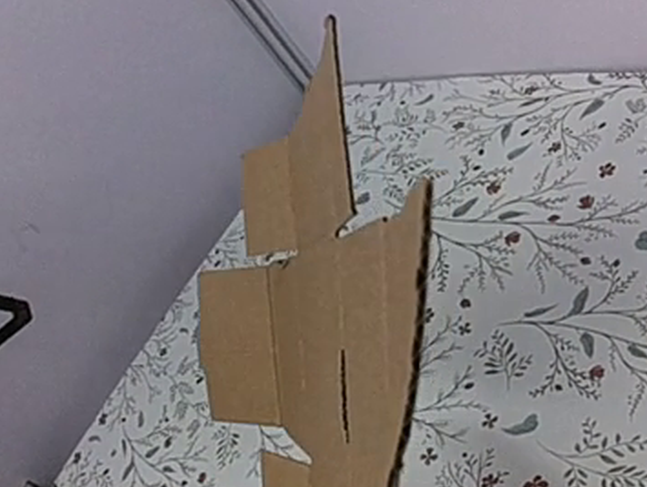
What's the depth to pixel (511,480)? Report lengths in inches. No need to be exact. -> Its depth is about 16 inches.
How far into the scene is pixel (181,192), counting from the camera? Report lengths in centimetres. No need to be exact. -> 87 centimetres from the camera.
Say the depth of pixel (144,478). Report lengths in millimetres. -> It's 634 millimetres away.
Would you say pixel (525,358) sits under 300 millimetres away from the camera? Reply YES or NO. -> NO.
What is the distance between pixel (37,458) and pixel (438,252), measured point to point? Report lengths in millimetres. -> My estimate is 608 millimetres.
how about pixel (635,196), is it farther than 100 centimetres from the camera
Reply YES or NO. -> NO.
